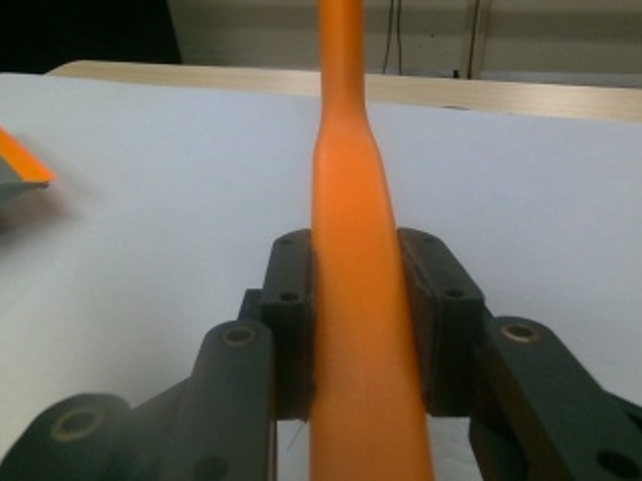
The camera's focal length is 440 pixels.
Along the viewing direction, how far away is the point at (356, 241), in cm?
The camera is 10.4 centimeters from the point at (356, 241).
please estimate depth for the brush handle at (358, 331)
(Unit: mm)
It's 86 millimeters away.
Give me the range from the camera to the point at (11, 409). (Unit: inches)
Maybe 7.4 inches.
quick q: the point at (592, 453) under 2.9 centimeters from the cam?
no
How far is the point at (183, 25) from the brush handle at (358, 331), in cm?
Best guess: 173.8 centimeters.
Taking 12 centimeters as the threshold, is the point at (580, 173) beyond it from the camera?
yes
